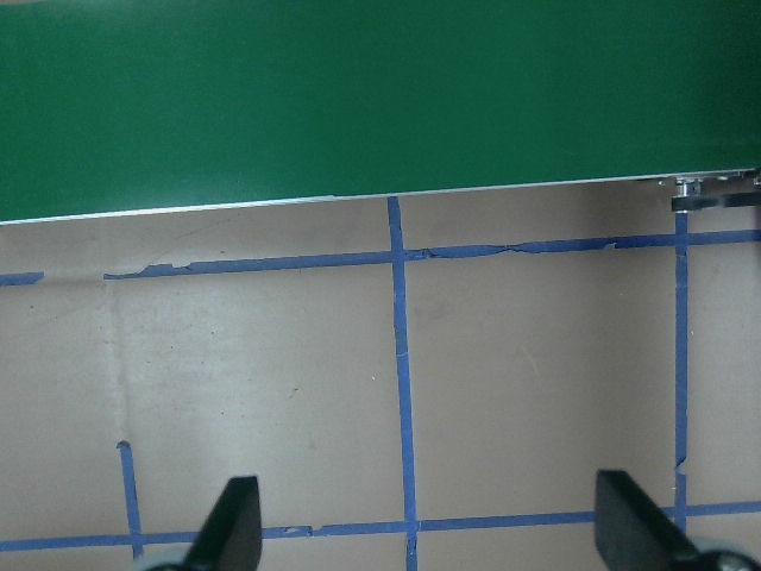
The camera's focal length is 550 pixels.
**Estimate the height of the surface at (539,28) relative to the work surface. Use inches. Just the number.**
2.8

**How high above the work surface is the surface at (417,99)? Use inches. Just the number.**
2.9

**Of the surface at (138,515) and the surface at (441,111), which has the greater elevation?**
surface at (441,111)

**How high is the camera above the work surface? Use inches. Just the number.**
18.2

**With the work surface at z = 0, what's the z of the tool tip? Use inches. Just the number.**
12.2

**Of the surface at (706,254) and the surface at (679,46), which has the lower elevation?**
surface at (706,254)

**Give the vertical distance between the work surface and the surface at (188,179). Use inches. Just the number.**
2.9

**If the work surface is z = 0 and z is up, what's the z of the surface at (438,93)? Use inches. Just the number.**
2.9

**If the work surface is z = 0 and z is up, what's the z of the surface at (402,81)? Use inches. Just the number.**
2.9

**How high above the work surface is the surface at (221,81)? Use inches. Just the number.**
2.8

